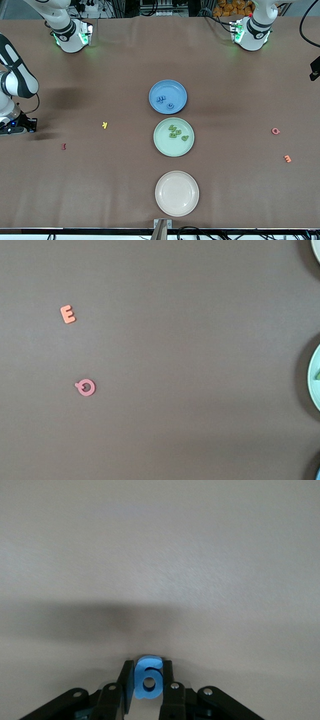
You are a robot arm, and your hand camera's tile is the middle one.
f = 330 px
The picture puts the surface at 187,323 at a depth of 25.2 in.
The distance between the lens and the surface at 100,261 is 24.7 in.
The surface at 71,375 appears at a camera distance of 24.5 in.
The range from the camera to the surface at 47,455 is 24.4 in.
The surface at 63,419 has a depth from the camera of 24.5 in.
